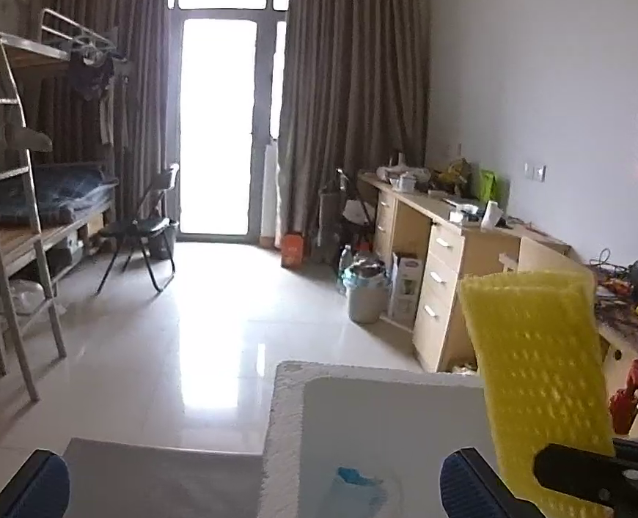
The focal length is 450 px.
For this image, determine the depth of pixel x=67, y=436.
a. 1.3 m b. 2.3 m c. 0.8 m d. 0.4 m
a
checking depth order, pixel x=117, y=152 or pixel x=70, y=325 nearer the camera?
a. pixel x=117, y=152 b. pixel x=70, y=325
b
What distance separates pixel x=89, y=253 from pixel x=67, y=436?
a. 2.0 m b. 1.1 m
a
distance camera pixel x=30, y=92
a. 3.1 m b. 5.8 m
a
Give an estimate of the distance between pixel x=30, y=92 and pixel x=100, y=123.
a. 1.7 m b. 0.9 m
b
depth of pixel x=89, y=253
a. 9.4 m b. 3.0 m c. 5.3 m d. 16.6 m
b
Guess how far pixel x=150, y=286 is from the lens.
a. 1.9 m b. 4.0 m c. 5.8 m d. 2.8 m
d
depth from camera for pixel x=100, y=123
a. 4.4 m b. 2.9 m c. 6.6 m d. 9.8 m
b
